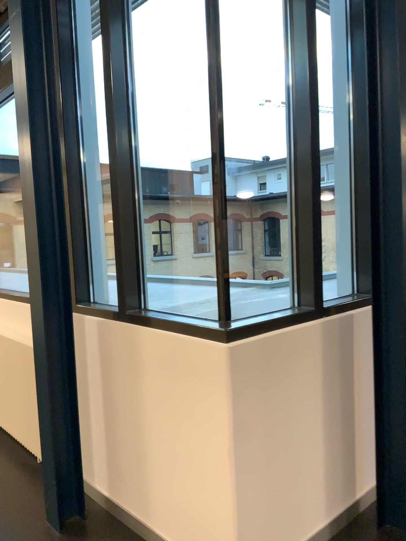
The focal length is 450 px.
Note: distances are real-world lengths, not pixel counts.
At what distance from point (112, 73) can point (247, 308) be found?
1.41m

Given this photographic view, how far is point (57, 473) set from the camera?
7.73ft

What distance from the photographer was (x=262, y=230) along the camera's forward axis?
2197 mm

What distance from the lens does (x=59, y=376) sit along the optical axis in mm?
2303

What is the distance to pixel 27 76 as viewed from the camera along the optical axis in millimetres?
2273

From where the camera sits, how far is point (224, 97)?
3.91 m

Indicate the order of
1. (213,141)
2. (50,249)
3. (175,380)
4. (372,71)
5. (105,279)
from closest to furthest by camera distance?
(213,141), (175,380), (372,71), (50,249), (105,279)

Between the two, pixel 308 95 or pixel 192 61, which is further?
pixel 192 61

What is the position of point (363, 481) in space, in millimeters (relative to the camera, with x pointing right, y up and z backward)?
(831, -1117, -2322)

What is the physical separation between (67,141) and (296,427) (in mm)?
1925

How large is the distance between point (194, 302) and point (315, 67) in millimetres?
1220

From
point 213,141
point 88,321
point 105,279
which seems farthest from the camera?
point 105,279

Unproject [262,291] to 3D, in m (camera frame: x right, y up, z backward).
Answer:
(0.35, -0.16, -2.61)

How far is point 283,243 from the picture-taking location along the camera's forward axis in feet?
7.20

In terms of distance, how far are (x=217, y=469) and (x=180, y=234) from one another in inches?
44.6

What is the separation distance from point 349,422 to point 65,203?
1.90m

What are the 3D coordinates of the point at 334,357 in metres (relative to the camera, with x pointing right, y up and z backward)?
(0.63, -0.44, -2.16)

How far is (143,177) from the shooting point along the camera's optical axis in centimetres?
237

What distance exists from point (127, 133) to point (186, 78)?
101 inches

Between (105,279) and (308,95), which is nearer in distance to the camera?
(308,95)

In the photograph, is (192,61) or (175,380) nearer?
(175,380)

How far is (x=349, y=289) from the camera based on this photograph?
2.55m

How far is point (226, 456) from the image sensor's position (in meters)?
1.75
